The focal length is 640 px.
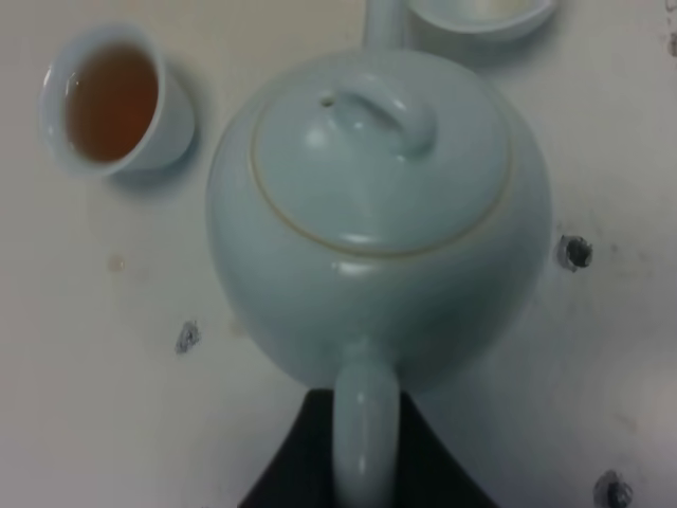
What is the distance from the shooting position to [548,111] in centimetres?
20.4

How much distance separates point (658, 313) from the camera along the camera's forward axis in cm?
19.0

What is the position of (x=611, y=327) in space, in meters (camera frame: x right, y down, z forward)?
(0.082, 0.022, 0.196)

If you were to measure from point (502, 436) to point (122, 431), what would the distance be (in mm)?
158

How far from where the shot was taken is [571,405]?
200mm

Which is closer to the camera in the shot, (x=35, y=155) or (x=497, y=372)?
(x=497, y=372)

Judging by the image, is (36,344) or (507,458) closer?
(507,458)

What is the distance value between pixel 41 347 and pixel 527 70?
0.769 ft

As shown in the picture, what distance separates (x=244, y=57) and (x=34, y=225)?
13.1 cm

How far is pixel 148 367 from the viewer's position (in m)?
0.27

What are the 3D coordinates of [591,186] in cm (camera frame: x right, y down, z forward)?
(7.7, -2.0, 19.8)

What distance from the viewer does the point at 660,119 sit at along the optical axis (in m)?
0.19

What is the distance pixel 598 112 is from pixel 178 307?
0.17 metres

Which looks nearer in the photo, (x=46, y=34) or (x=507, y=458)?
(x=507, y=458)

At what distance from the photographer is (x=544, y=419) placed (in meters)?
0.20

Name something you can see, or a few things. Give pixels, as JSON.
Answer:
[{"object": "teapot", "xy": [380, 212]}]

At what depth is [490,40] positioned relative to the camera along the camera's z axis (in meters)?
0.21

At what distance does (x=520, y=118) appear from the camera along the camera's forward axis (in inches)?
8.14
